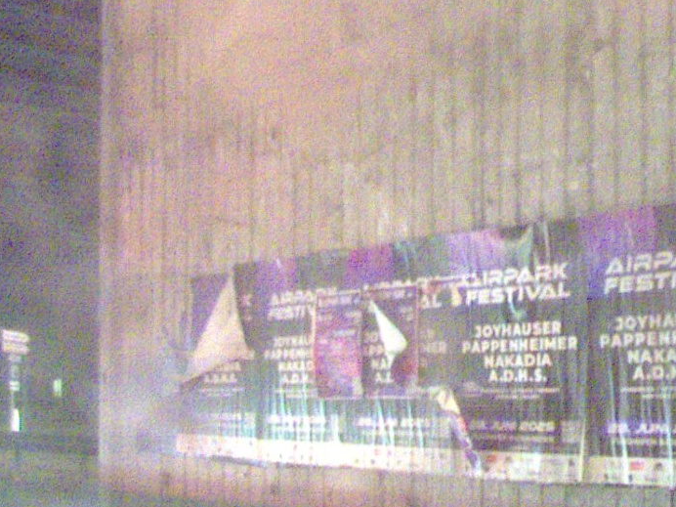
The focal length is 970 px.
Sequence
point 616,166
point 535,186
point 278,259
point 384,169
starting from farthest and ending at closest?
1. point 278,259
2. point 384,169
3. point 535,186
4. point 616,166

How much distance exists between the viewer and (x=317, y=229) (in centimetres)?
407

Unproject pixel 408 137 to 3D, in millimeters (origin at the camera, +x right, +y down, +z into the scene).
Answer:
(276, -420, 3749)

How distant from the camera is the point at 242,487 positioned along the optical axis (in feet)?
14.3

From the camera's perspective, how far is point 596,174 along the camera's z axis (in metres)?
3.06

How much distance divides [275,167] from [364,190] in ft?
1.87

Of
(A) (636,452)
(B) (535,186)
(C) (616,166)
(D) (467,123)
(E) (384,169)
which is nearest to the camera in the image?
(A) (636,452)

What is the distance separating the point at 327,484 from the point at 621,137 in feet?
5.86

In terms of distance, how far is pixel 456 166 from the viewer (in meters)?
3.56

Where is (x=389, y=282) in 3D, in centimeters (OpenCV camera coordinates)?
(20, 11, 373)

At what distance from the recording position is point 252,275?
174 inches

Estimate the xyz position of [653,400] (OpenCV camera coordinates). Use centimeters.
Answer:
(95, 42, 281)

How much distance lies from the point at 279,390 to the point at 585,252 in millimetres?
1588

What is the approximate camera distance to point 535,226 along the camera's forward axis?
10.5 ft

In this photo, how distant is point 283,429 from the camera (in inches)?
162

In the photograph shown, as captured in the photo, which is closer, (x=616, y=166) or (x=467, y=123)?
(x=616, y=166)

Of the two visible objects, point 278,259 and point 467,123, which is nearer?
point 467,123

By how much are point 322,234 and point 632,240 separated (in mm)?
1491

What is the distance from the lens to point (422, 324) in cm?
359

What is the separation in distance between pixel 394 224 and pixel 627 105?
1.05 m

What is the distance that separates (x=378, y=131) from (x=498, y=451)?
132 centimetres

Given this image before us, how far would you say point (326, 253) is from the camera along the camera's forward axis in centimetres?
398

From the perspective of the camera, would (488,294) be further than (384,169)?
No
